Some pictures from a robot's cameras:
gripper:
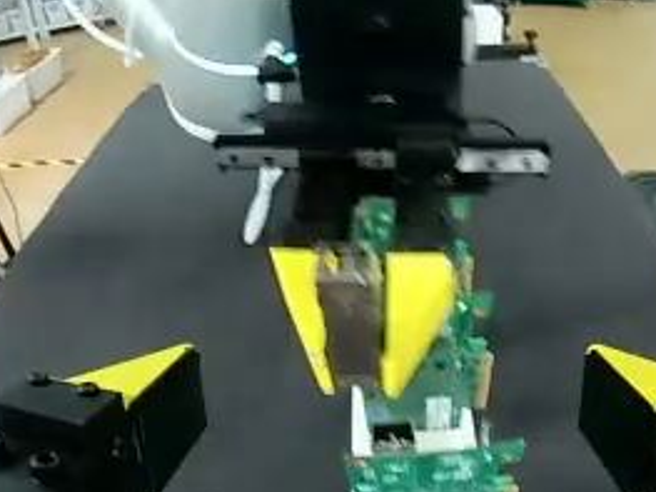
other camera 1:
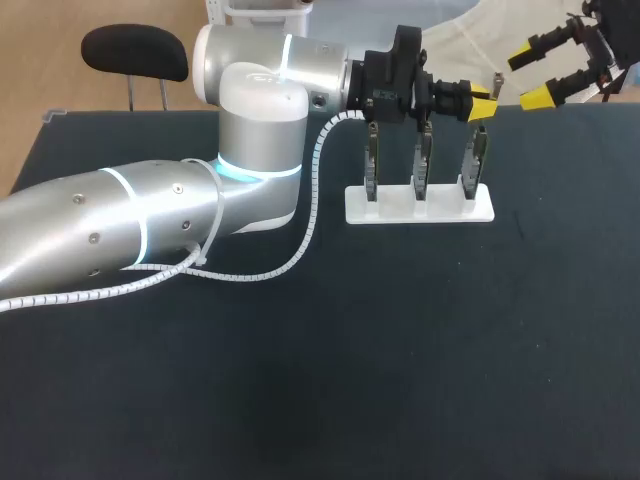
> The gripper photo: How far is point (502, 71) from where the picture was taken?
75.8 cm
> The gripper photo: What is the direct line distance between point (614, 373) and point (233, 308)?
38.5 cm
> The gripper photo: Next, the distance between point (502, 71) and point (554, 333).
52.0 cm
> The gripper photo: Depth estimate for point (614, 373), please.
8.7 cm
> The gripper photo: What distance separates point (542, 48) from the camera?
260.5 cm
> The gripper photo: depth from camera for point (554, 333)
38.0 cm
